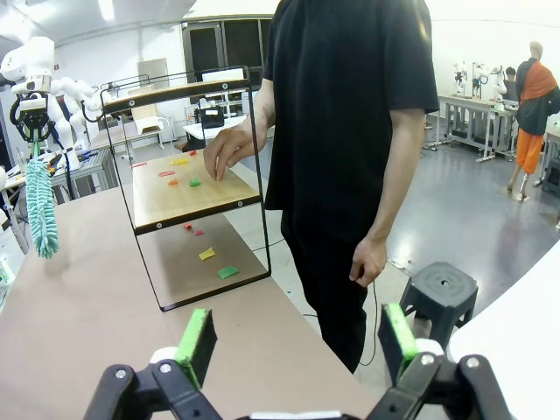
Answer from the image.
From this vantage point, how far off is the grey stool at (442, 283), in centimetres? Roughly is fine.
111 centimetres
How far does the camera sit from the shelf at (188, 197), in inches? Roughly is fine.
20 inches
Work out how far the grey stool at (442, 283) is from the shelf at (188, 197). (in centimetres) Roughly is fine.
103 centimetres
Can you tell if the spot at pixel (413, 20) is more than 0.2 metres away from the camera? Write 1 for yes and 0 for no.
1
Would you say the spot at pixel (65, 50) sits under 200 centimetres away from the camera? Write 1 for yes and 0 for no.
0
